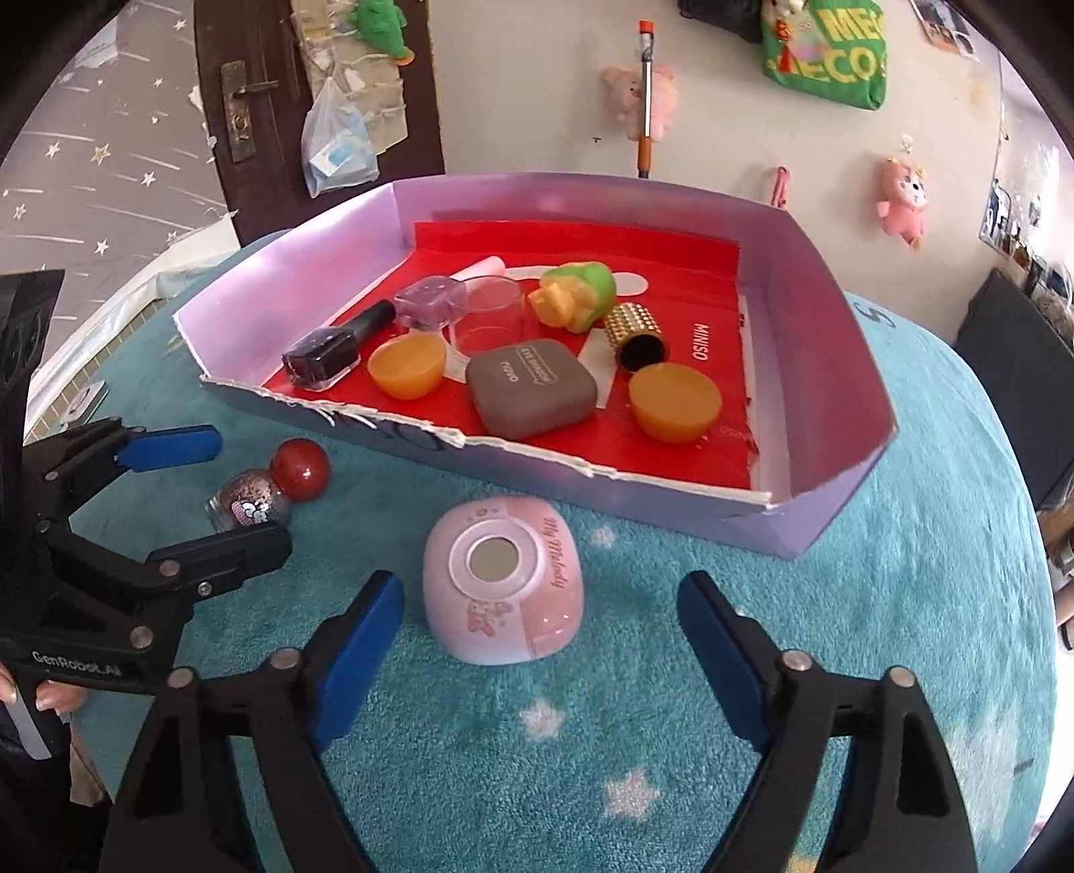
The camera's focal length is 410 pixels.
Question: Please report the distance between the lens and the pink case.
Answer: about 3.8in

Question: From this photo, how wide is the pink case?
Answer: about 1.6in

